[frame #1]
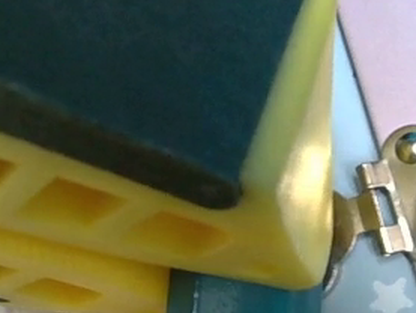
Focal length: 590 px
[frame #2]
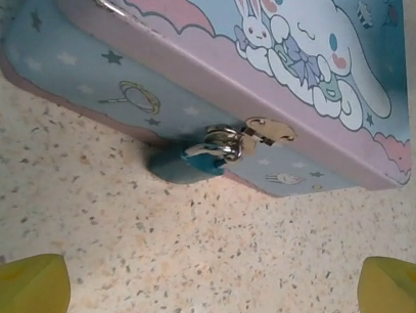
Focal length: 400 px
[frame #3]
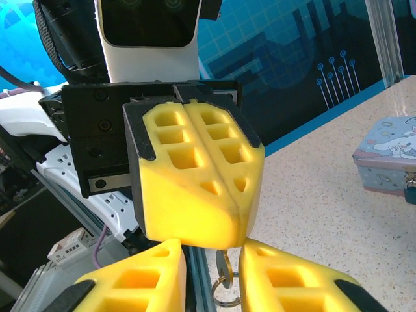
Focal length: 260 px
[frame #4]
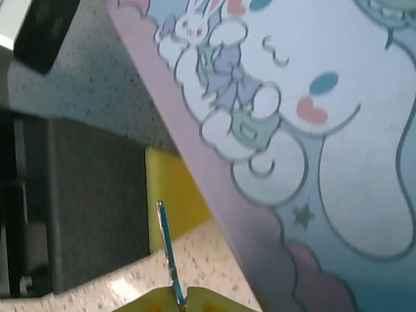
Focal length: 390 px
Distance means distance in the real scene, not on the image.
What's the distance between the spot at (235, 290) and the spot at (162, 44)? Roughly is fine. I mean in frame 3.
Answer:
~41 centimetres.
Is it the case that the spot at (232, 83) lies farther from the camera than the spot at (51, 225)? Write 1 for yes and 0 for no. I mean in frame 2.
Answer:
0
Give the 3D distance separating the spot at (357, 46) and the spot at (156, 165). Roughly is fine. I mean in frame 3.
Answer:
~86 centimetres.
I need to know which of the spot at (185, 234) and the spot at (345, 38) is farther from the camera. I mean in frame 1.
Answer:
The spot at (345, 38).
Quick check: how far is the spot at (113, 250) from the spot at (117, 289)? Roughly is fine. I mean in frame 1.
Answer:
~1 centimetre.
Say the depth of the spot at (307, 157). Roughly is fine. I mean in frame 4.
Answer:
~10 centimetres.
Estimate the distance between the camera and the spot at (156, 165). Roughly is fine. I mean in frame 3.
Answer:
~8 centimetres.
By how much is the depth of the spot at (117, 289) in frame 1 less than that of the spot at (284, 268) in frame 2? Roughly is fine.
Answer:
16 centimetres.
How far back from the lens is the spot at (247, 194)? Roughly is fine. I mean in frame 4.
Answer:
~11 centimetres.
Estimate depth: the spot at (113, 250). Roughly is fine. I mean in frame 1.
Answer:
~6 centimetres.
